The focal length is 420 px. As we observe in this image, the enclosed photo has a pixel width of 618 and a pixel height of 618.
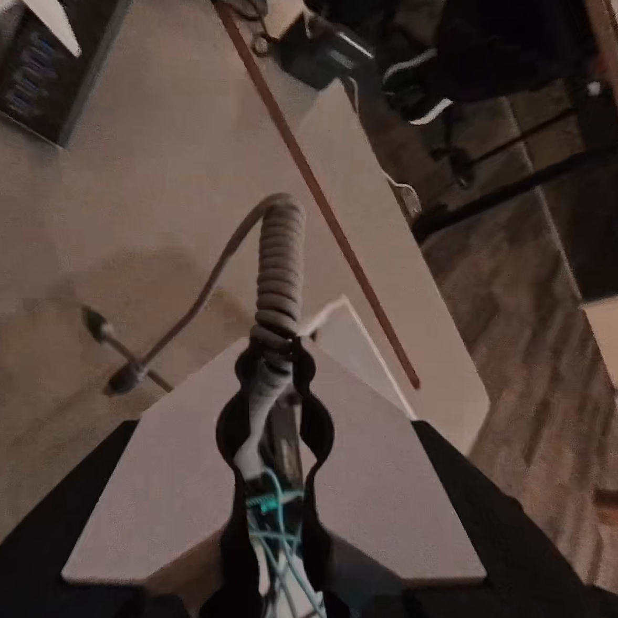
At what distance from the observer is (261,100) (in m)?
0.536

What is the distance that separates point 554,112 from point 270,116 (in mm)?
3762

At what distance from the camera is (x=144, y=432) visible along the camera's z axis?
0.087m

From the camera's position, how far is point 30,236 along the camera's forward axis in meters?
0.311

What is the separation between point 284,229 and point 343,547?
4.40 inches

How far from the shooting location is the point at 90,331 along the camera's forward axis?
0.315m

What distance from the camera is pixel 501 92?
77.34 inches

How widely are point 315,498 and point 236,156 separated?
1.513 feet

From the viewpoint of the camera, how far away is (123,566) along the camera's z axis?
5.8 cm

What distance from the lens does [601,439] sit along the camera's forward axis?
3513 mm

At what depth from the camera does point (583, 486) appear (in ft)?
9.871

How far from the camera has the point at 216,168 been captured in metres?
0.459

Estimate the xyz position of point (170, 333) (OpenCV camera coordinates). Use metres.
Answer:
(-0.122, 0.023, 0.360)

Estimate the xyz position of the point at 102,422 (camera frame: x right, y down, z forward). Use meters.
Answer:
(-0.161, 0.089, 0.305)

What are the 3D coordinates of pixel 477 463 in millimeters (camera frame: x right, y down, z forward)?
(827, 785, 2083)

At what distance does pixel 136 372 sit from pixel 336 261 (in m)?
0.306
